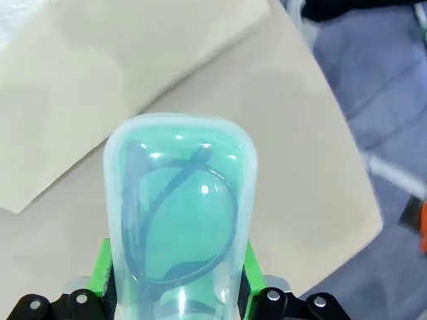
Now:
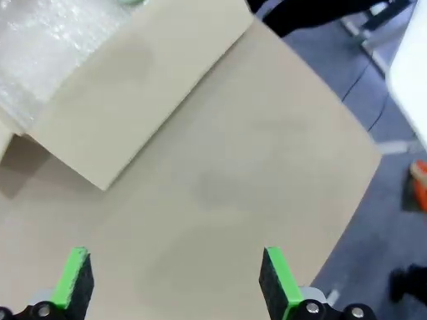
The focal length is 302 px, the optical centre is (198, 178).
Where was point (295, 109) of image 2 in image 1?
[289, 150]
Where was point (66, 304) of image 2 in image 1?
on the gripper
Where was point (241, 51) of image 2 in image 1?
[238, 52]
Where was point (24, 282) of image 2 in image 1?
out of view
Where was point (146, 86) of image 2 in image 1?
[63, 106]
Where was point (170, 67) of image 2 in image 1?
[104, 80]
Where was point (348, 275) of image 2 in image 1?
hidden
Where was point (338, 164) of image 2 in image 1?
[320, 226]
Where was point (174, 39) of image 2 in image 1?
[112, 41]
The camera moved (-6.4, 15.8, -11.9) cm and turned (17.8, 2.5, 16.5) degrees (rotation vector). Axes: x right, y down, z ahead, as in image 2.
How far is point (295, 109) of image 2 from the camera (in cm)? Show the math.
Same point in image 1: (289, 150)
Lens distortion: too large to triangulate
Depth ≈ 46.1 cm
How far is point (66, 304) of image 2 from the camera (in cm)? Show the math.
Same point in image 1: it moves with the camera, so can't triangulate
Depth ≈ 9.5 cm
